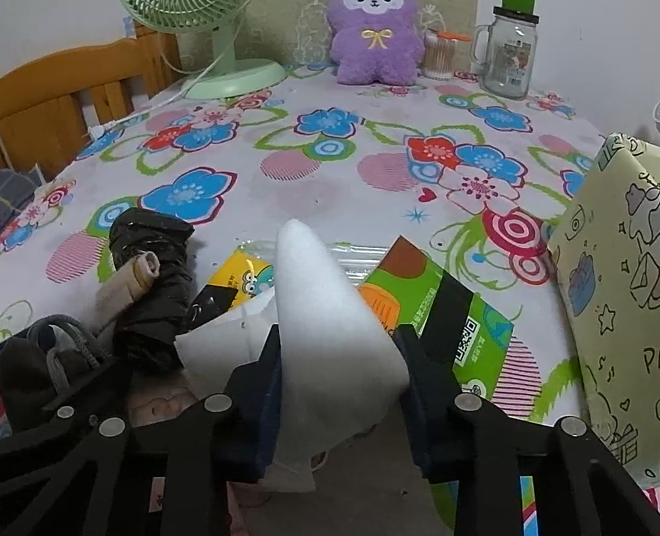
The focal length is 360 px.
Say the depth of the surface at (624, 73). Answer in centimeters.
~46.1cm
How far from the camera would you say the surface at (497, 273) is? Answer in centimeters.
~20.2cm
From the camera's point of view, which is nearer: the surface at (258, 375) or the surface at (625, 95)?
the surface at (258, 375)
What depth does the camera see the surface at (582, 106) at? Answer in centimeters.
~54.3cm
